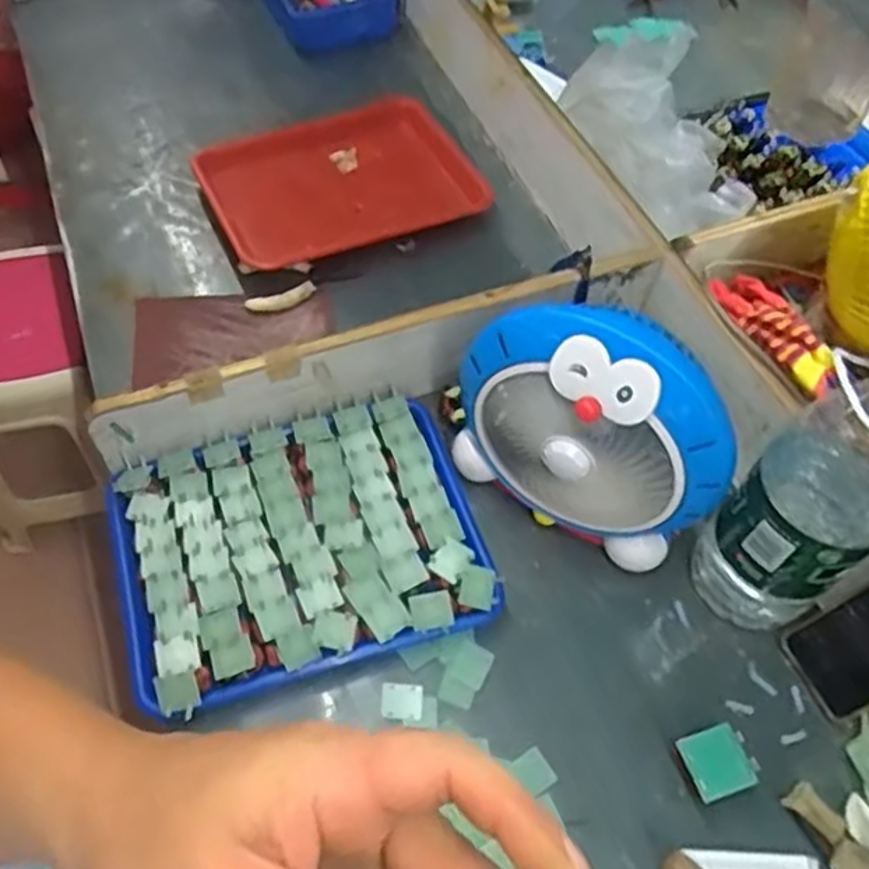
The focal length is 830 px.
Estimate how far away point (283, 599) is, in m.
0.757
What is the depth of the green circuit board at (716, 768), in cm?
65.1
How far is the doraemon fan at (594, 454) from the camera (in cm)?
74.2
